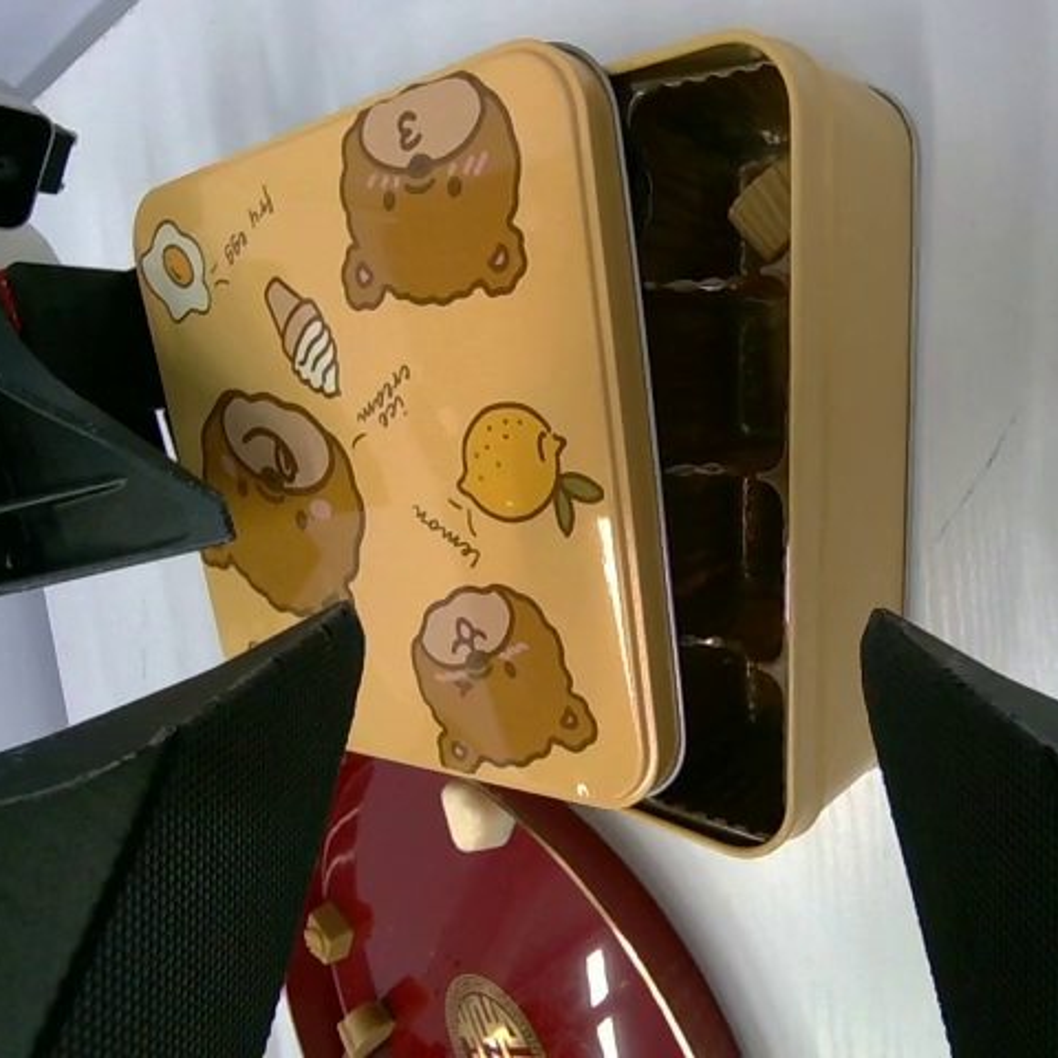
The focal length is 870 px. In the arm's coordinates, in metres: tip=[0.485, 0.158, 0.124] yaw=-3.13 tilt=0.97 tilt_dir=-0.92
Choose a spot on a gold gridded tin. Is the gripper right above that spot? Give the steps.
Gold gridded tin: at (609, 534)
Spot straight below the gripper: (792, 577)
Gap right in the picture ~ -0.027 m
Gap up in the picture ~ 0.011 m
Picture right, in the arm's axes = (cos(yaw), sin(yaw)) = (cos(-3.13), sin(-3.13)) = (-1.000, -0.012)
Picture up, in the arm's axes = (-sin(yaw), cos(yaw)) = (0.012, -1.000)
Move = gap right * picture right + gap up * picture up = -0.027 * (-1.000, -0.012) + 0.011 * (0.012, -1.000) = (0.027, -0.011) m
Goal = tip + move = (0.485, 0.158) + (0.027, -0.011) = (0.512, 0.147) m
Distance to move = sqrt(0.027**2 + (-0.011)**2) = 0.029 m
Lined up (within 0.02 m)? 0.029 >= 0.02, so no
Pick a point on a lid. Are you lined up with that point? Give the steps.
Lid: at (393, 303)
Spot straight below the gripper: (792, 577)
Gap right in the picture ~ -0.085 m
Gap up in the picture ~ 0.063 m
Picture right, in the arm's axes = (cos(yaw), sin(yaw)) = (cos(-3.13), sin(-3.13)) = (-1.000, -0.012)
Picture up, in the arm's axes = (-sin(yaw), cos(yaw)) = (0.012, -1.000)
Move = gap right * picture right + gap up * picture up = -0.085 * (-1.000, -0.012) + 0.063 * (0.012, -1.000) = (0.086, -0.062) m
Goal = tip + move = (0.485, 0.158) + (0.086, -0.062) = (0.571, 0.096) m
Distance to move = sqrt(0.086**2 + (-0.062)**2) = 0.106 m
Lined up (within 0.02 m)? 0.106 >= 0.02, so no
